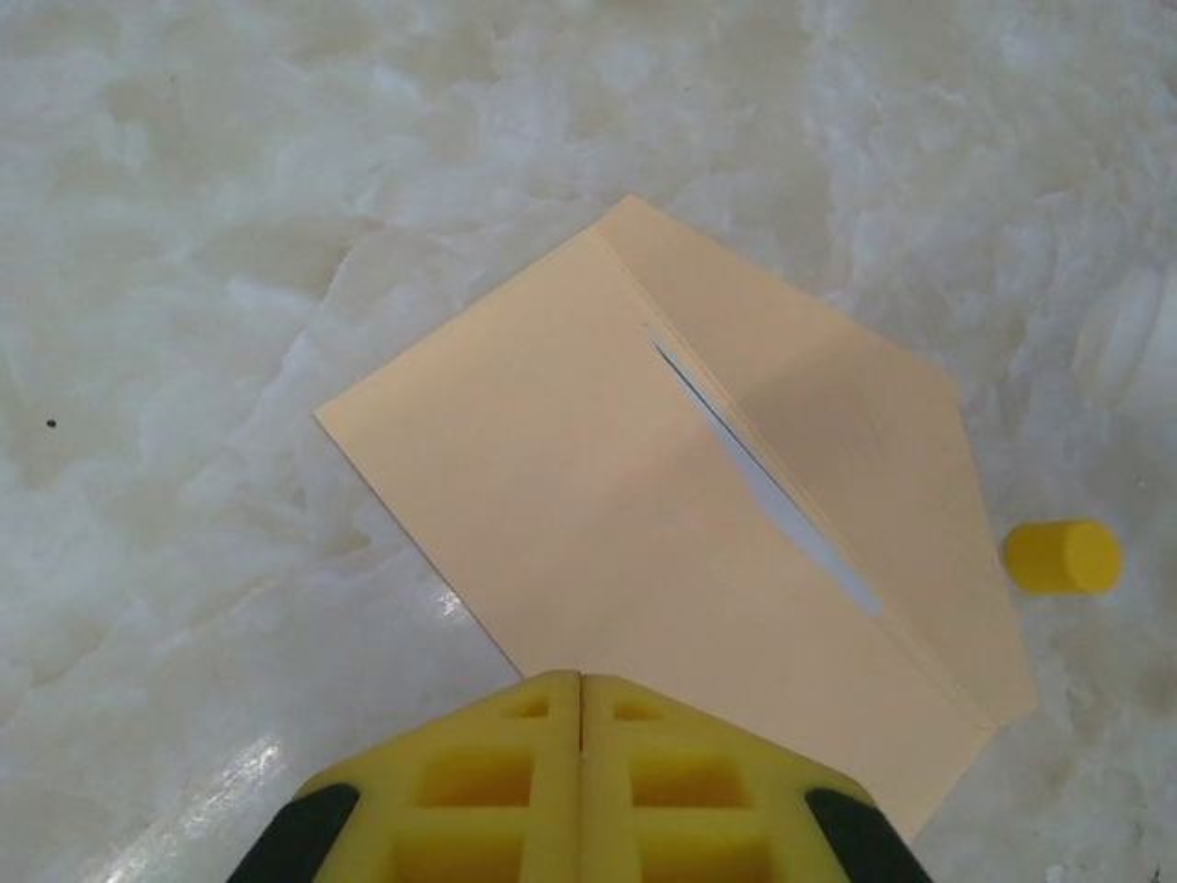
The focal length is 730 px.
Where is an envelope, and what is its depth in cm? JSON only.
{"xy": [607, 479], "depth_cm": 22.7}
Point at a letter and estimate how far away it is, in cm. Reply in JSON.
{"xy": [773, 486], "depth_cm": 24.0}
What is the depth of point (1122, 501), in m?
0.280
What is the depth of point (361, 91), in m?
0.233
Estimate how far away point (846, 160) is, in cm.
27.9
